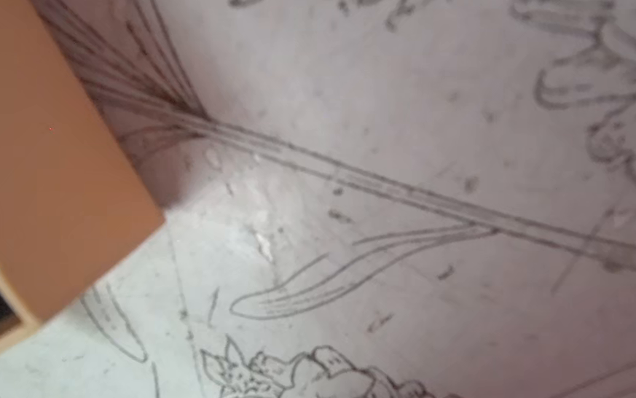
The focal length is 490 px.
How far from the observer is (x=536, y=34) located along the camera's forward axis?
2.60 inches

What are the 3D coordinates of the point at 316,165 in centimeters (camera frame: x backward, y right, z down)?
(-7.8, 0.0, -0.4)

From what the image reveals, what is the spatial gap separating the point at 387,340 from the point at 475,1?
0.165 feet

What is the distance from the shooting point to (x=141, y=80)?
0.079 m

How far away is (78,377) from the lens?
0.344 ft

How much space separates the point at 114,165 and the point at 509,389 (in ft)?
0.244

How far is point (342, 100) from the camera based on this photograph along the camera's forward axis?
2.90 inches

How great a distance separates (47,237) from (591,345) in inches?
3.20

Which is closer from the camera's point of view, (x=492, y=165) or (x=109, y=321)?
(x=492, y=165)

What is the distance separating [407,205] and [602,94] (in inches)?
1.11

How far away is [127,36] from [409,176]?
47mm

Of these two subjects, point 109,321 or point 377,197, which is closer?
point 377,197

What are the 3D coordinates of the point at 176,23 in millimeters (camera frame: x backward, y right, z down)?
(-75, -21, -23)

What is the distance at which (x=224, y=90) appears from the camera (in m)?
0.077

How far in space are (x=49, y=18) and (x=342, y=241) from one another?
2.20 inches

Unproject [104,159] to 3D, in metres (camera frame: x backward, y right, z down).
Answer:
(-0.076, -0.033, -0.005)

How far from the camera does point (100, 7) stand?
0.252 feet

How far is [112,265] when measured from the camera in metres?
0.069

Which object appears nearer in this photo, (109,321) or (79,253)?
(79,253)

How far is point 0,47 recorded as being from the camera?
66 mm

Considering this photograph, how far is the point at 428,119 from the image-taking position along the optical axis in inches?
2.83
